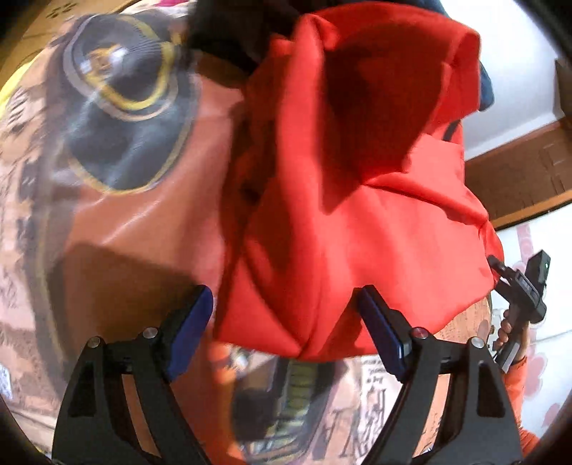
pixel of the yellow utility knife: no yellow utility knife visible
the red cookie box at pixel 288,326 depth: can't see any red cookie box
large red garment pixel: 358,215
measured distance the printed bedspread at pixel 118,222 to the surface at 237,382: 4.1 inches
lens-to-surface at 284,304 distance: 3.9 inches
